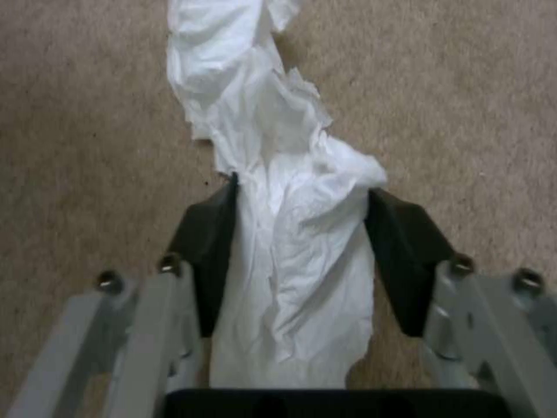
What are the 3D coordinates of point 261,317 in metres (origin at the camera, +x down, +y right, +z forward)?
(0.033, -0.007, 0.114)

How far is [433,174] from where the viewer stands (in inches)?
5.78

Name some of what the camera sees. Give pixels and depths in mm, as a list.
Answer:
- tissue (290, 256): 117 mm

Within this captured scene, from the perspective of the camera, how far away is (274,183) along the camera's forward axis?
128 mm

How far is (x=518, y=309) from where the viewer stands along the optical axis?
0.068 meters

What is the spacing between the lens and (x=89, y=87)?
0.146 m

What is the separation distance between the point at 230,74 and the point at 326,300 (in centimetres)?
8.8

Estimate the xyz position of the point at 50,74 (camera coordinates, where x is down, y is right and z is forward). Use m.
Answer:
(-0.054, -0.121, 0.147)

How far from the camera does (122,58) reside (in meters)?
0.153

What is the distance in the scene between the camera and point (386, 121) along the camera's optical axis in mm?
154

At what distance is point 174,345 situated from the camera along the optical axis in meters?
0.070

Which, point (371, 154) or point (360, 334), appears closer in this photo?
point (360, 334)

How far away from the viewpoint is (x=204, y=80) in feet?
0.433

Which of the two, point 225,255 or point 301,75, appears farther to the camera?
point 301,75

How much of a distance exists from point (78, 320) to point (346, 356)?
92 millimetres

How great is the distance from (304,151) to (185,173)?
58 mm

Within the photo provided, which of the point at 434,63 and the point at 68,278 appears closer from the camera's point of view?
the point at 68,278

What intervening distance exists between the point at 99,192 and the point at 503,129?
0.211m
